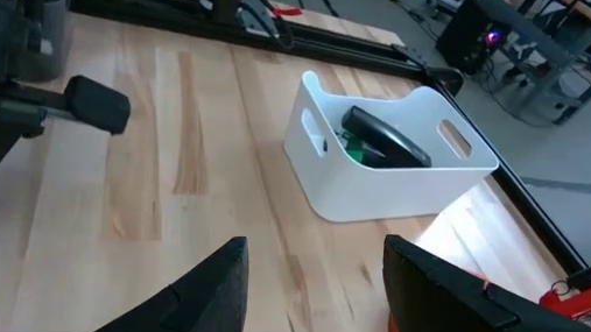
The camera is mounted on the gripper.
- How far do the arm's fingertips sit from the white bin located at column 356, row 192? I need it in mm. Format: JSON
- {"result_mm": 231}
